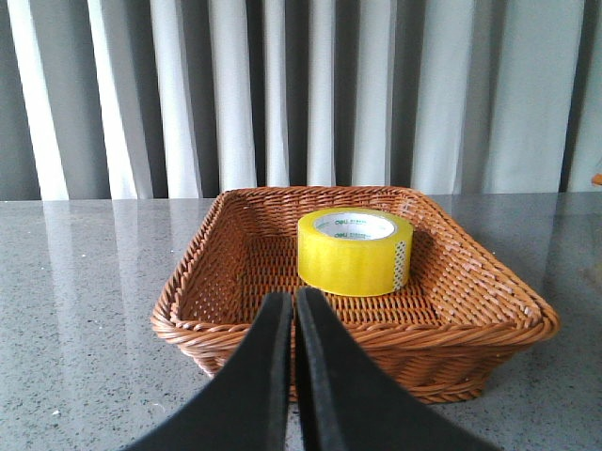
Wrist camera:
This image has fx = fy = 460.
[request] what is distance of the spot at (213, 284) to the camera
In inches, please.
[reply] 14.8 inches.
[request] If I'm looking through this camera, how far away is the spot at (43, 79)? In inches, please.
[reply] 28.3 inches.
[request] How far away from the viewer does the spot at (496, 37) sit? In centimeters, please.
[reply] 73.6 centimeters.
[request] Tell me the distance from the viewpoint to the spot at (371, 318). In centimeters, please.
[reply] 38.1 centimeters.
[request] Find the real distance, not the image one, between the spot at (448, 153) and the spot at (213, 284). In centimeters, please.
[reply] 52.7 centimeters.
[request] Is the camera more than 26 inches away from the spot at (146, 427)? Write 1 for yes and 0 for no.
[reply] 0
